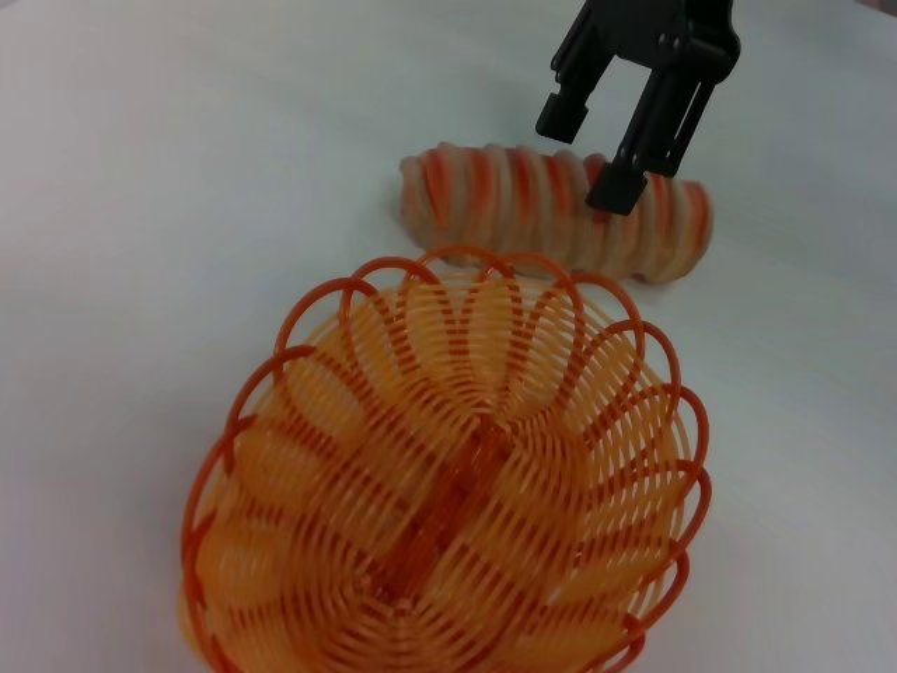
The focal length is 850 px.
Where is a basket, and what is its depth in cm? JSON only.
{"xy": [446, 483], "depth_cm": 27.0}
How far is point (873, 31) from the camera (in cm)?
63.8
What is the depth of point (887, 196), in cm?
47.3
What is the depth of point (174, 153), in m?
0.374
